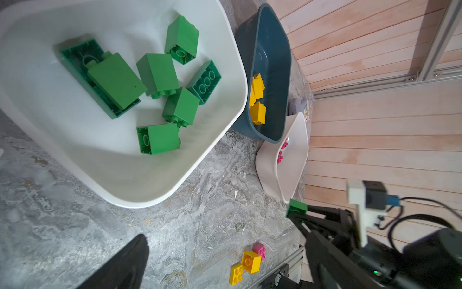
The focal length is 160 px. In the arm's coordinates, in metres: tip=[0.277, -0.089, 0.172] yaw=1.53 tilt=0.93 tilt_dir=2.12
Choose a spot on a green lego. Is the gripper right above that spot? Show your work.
Green lego: at (182, 32)
Going straight down, the gripper lands at: (151, 205)
Offset right in the picture ≈ 0.051 m
Offset up in the picture ≈ 0.193 m
Picture right, in the arm's axes = (cos(yaw), sin(yaw)) = (cos(1.53), sin(1.53)) = (0.041, 0.999)
Picture up, in the arm's axes = (-sin(yaw), cos(yaw)) = (-0.999, 0.041)
Move = offset right · picture right + offset up · picture up = 0.051 · (0.041, 0.999) + 0.193 · (-0.999, 0.041) = (-0.191, 0.059) m
Goal = tip + move = (0.277, -0.089) + (-0.191, 0.059) = (0.086, -0.030) m
Length of the move = √((-0.191)² + 0.059²) = 0.200 m
Lined up (within 0.02 m)? 0.200 ≥ 0.02, so no
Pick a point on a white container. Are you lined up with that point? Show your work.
White container: at (275, 174)
Going straight down, the gripper lands at: (151, 205)
Offset right in the picture ≈ 0.282 m
Offset up in the picture ≈ -0.003 m
Picture right, in the arm's axes = (cos(yaw), sin(yaw)) = (cos(1.53), sin(1.53)) = (0.041, 0.999)
Picture up, in the arm's axes = (-sin(yaw), cos(yaw)) = (-0.999, 0.041)
Move = offset right · picture right + offset up · picture up = 0.282 · (0.041, 0.999) + (-0.003) · (-0.999, 0.041) = (0.015, 0.282) m
Goal = tip + move = (0.277, -0.089) + (0.015, 0.282) = (0.292, 0.193) m
Length of the move = √(0.015² + 0.282²) = 0.282 m
Lined up (within 0.02 m)? 0.282 ≥ 0.02, so no
